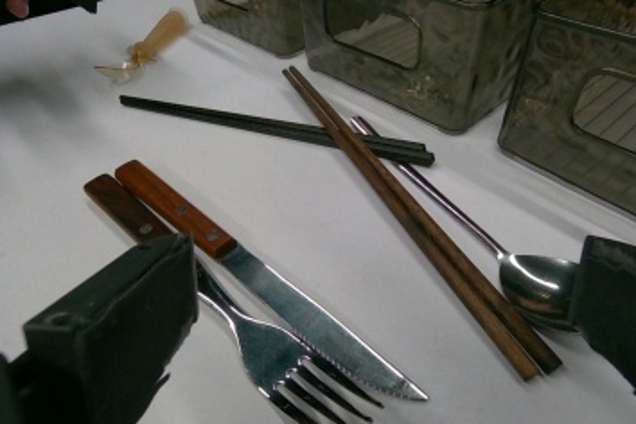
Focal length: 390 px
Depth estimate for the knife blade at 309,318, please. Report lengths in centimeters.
16.1cm.
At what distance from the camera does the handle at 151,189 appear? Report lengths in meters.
The camera is 0.210m from the handle at 151,189.
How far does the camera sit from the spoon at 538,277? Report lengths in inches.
Somewhere near 5.9in.
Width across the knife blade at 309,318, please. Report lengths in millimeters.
Maybe 14mm.
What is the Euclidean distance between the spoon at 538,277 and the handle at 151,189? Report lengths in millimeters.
Best guess: 192mm.
